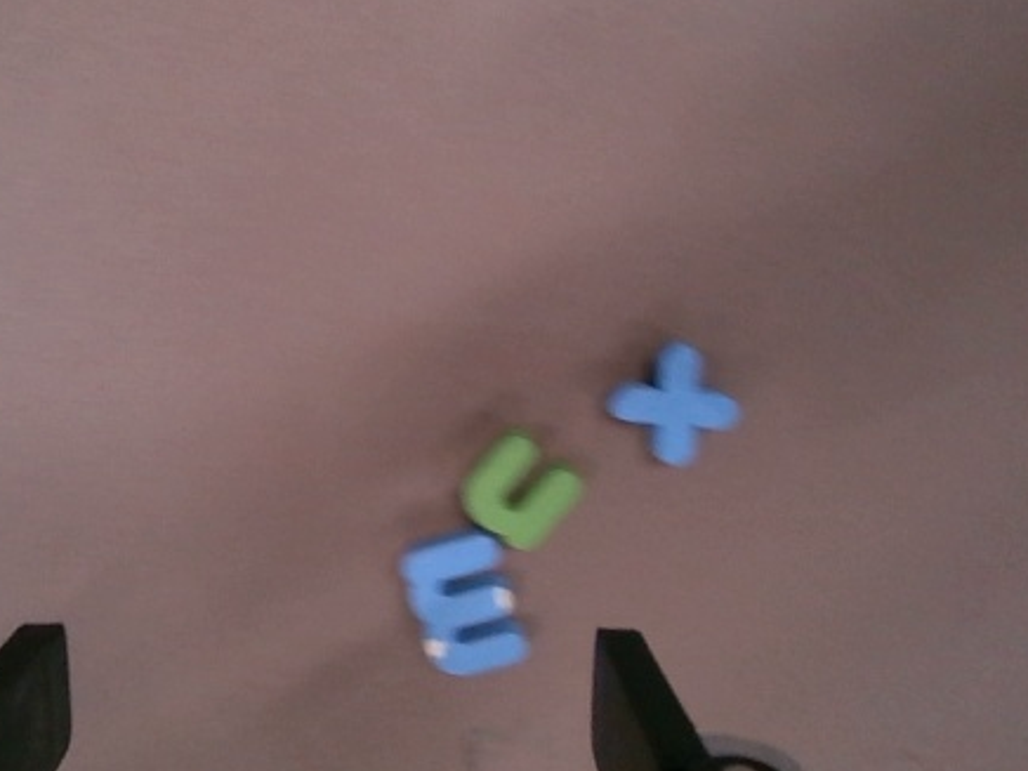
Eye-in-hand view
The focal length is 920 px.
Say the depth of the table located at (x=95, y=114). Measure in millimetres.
215 millimetres

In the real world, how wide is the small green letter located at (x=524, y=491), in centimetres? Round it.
3 centimetres

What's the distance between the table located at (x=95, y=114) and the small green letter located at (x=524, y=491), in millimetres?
139 millimetres

